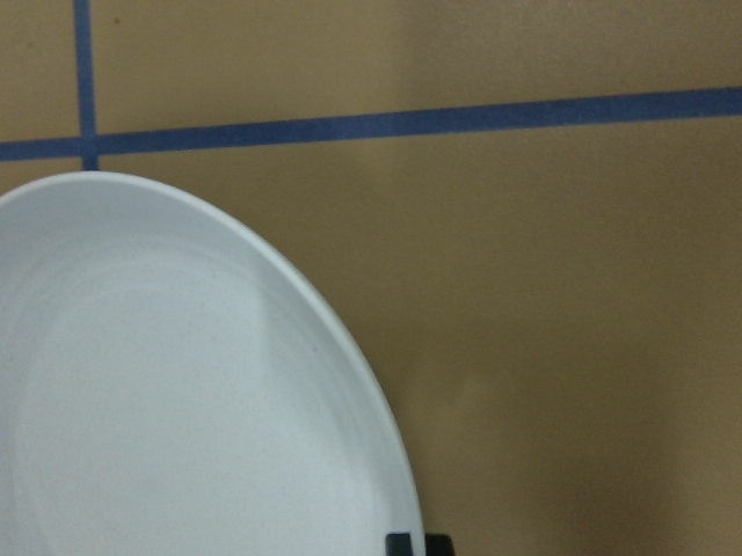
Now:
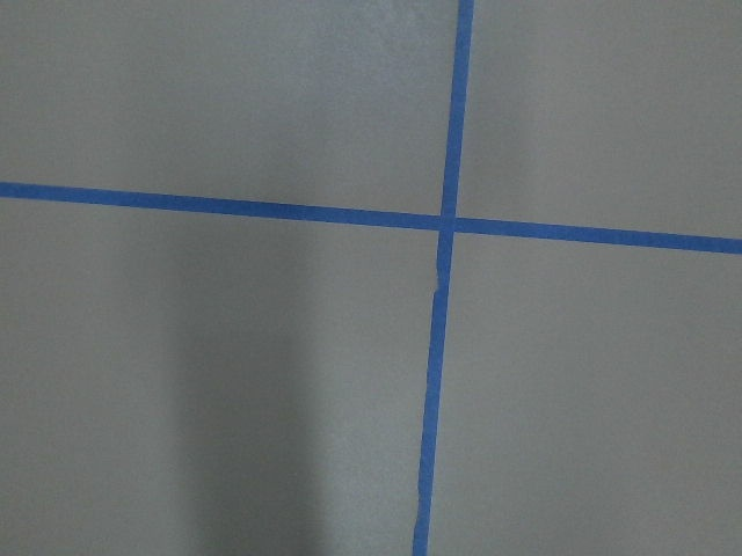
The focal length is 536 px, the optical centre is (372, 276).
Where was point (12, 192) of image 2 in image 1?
[302, 136]
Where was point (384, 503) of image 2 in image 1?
out of view
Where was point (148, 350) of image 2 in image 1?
[532, 366]
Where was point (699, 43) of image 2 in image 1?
out of view
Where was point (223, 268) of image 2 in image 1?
[657, 219]
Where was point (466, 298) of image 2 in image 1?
out of view
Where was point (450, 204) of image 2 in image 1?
out of view
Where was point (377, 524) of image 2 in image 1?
out of view
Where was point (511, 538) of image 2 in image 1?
out of view
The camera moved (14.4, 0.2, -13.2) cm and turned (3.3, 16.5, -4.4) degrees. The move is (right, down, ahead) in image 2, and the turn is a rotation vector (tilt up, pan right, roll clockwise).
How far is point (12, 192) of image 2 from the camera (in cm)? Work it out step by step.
Same point in image 1: (302, 136)
Lens distortion: small
With the camera's turn undone = (302, 136) rotated by (-3.3, -16.5, 4.4) degrees = (147, 147)
Parallax in x = 147 - 12 = 135 px
Pixels from centre = 147 - 372 = -225 px
Depth = (focal length · move right - pixels from centre · move ahead) / parallax = (536 · 14.4 - (-225) · (-13.2)) / 135 = (7718.4 - 2970) / 135 = 4748.4 / 135 = 35.2 cm
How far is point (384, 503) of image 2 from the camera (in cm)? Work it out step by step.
Same point in image 1: out of view, so can't triangulate
Estimated depth ≈ 36.1 cm
